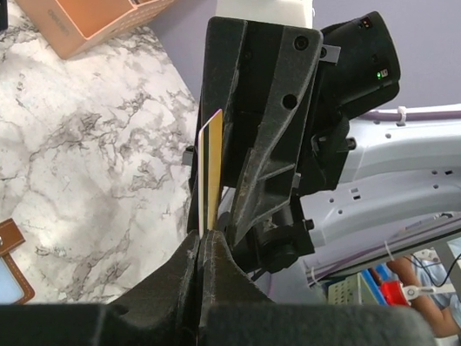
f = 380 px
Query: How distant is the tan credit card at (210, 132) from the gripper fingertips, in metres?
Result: Around 0.049 m to the tan credit card at (210, 132).
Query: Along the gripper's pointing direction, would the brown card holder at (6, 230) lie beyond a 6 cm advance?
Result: yes
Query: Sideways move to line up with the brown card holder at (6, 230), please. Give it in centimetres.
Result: Looks like 15.4 cm left.
